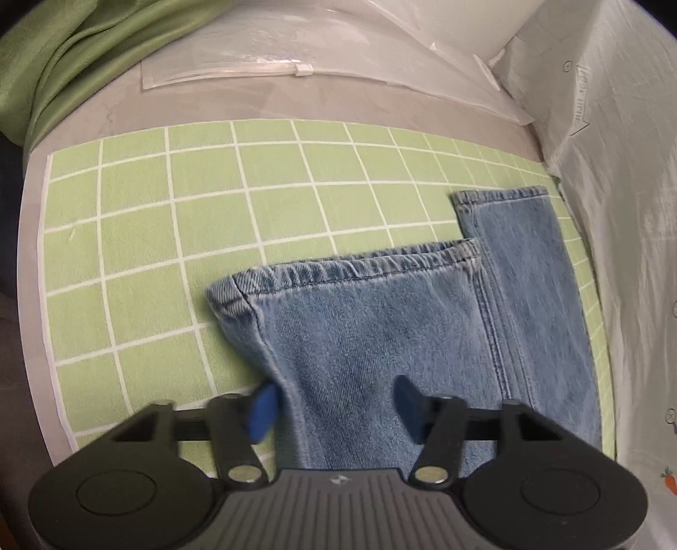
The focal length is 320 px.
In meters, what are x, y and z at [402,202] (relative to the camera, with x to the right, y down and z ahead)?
(0.051, -0.085, 0.238)

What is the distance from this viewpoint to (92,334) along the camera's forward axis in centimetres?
12.9

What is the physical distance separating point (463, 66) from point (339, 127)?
1.136 ft

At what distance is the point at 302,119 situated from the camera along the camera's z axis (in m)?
0.216

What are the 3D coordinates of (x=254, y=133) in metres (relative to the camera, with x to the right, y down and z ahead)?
(-0.060, -0.126, 0.195)

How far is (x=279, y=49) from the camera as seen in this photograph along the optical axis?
0.732ft

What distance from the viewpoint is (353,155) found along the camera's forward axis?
0.228 metres

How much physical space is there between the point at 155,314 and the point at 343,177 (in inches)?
6.24

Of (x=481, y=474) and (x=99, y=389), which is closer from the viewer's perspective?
(x=481, y=474)

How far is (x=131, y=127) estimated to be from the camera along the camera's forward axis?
156 mm

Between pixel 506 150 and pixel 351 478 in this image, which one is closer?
pixel 351 478

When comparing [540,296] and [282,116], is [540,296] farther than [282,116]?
Yes

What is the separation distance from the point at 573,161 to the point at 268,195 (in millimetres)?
533

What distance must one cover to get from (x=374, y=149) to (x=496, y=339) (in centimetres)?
19.0

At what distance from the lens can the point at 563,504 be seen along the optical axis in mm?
42

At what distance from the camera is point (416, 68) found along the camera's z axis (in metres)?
0.307

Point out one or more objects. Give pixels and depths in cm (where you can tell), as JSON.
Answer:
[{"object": "green checked mat", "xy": [169, 254], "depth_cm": 15.6}, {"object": "clear zip bag", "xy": [275, 55]}]

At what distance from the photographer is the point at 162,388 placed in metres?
0.141
